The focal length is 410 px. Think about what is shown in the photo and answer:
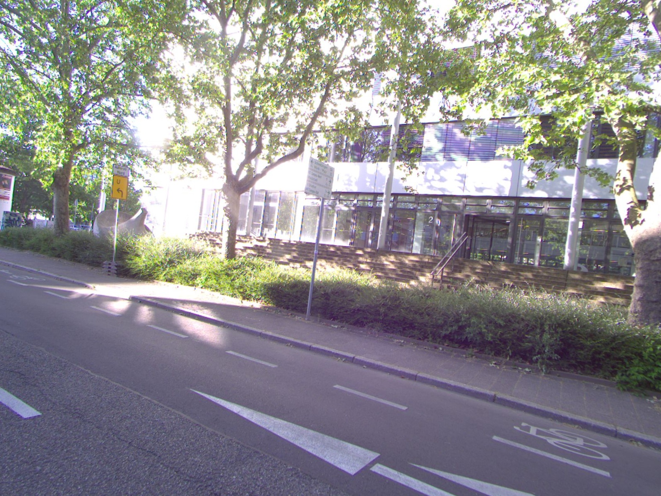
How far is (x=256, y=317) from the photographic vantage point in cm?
919

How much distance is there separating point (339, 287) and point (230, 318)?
2.66 meters

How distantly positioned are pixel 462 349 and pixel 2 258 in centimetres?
1622

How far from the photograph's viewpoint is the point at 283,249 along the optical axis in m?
20.1

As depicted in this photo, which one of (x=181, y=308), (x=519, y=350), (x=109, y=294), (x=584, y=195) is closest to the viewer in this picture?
(x=519, y=350)

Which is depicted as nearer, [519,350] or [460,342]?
[519,350]

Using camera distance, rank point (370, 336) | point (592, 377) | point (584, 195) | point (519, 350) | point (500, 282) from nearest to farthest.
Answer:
point (592, 377) → point (519, 350) → point (370, 336) → point (500, 282) → point (584, 195)

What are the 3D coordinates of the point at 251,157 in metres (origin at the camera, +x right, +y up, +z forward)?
(-2.33, 2.56, 12.09)

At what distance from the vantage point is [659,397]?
6212 millimetres

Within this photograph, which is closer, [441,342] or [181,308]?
[441,342]

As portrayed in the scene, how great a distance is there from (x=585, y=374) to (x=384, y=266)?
10.4 meters

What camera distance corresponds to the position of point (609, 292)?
13.1 meters

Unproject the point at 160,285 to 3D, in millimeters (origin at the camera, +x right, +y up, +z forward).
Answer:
(-5140, -1105, 12233)

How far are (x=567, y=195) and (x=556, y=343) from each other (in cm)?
1397

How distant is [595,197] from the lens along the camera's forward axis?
58.7 feet

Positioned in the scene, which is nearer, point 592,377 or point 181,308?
point 592,377

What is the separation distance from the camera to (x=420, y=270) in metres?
16.1

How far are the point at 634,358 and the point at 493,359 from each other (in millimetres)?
2102

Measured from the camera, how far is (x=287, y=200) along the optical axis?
36.7m

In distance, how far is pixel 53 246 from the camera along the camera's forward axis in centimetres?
1617

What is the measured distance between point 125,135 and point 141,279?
9.83m

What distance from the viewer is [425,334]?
27.5 feet

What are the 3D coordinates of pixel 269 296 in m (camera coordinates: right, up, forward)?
(-1.58, -1.21, 10.45)
